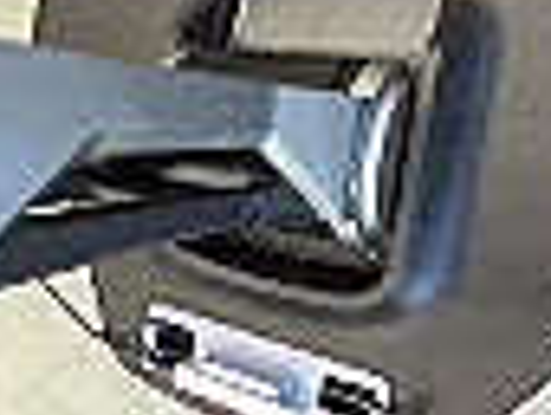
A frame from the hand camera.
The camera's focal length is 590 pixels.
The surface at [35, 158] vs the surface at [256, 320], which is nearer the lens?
surface at [35, 158]
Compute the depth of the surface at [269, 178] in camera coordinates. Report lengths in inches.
12.4
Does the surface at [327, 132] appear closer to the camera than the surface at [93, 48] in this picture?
yep
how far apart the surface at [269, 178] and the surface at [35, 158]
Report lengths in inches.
6.6
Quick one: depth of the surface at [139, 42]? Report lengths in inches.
21.1
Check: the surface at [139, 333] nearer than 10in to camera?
nope
